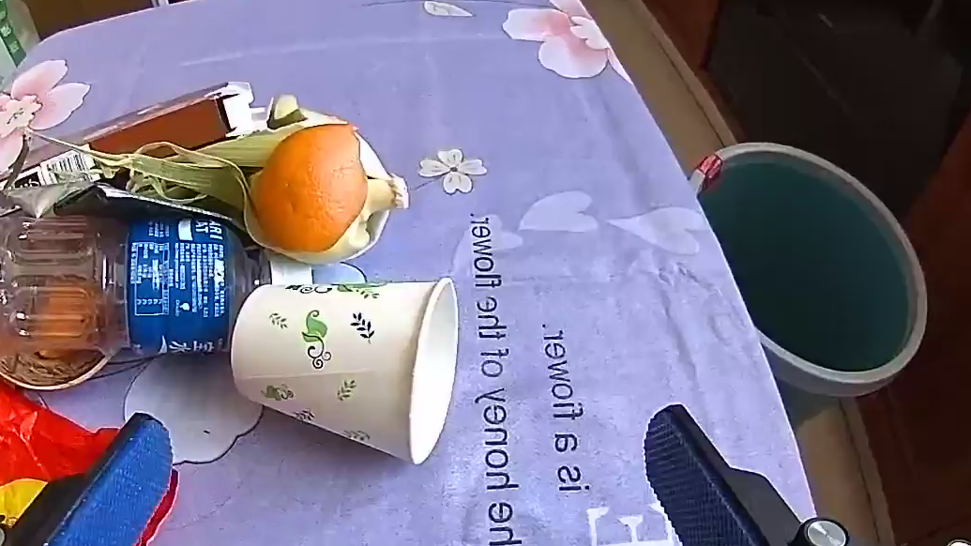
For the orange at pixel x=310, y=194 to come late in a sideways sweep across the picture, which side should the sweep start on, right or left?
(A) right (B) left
A
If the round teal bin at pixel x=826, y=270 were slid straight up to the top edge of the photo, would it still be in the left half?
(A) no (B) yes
A
